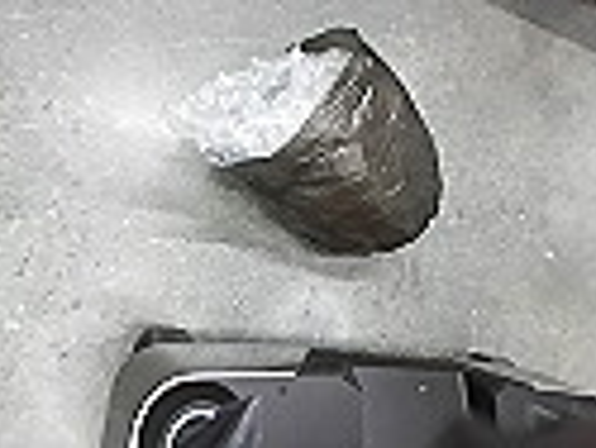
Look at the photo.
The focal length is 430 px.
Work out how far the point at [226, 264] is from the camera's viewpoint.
0.72 meters.
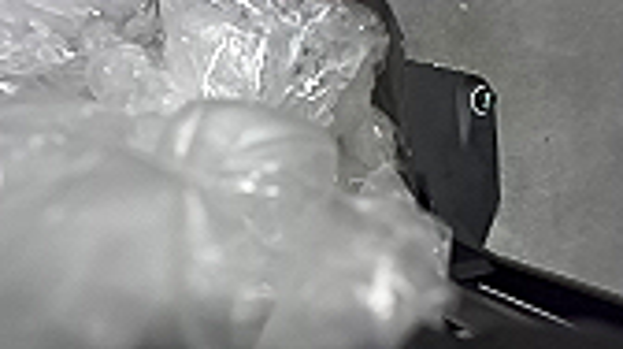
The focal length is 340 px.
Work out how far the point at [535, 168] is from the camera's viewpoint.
1.20 meters.
